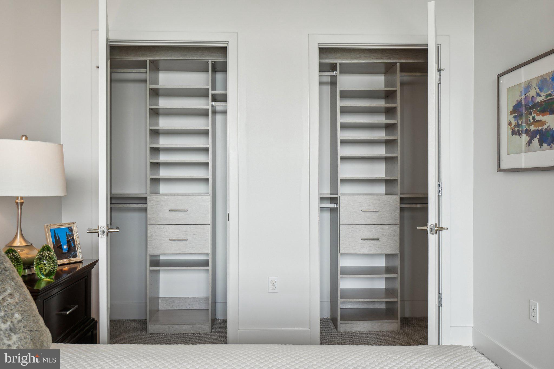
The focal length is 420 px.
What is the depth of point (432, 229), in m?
2.272
